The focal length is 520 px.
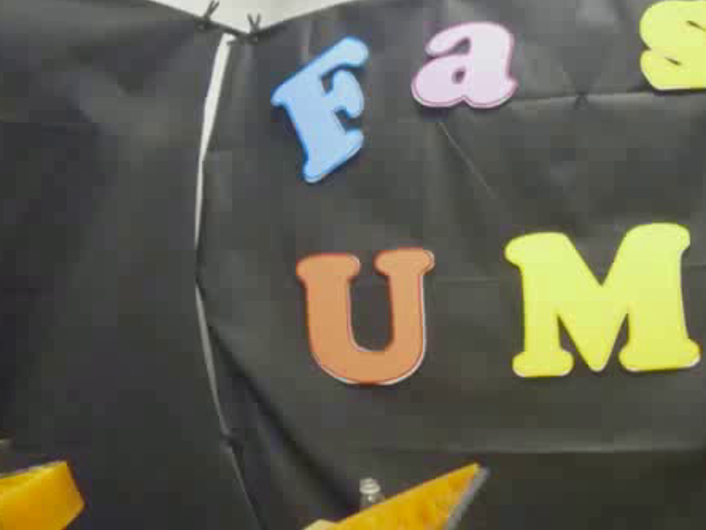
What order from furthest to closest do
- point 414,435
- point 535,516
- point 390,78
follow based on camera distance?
1. point 390,78
2. point 414,435
3. point 535,516

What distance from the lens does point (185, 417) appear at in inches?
44.81

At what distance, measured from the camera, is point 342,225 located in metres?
1.134

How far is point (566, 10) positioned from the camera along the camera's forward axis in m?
0.978

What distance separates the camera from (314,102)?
3.899 feet

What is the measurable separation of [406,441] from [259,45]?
1.207 meters

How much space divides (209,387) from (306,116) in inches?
29.32

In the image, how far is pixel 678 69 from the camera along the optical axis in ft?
2.732

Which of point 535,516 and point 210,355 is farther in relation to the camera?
point 210,355

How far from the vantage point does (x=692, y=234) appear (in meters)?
0.792

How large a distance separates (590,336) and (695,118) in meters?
0.544

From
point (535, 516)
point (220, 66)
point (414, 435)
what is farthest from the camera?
point (220, 66)

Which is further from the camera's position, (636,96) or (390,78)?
(390,78)

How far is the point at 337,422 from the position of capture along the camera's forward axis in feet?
3.597

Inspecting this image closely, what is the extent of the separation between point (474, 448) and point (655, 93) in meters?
0.906

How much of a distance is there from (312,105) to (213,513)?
111.5 centimetres

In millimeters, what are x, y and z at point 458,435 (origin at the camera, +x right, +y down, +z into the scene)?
(189, 384, 967)

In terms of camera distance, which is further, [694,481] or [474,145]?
[474,145]

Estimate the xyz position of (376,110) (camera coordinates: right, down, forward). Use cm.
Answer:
(2.9, -39.1, 114.0)

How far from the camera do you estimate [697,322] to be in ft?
2.511

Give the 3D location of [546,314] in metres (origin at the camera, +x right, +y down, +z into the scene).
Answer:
(0.366, 0.108, 0.923)

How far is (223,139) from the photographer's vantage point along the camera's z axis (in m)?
1.321

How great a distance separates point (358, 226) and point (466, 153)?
11.37 inches
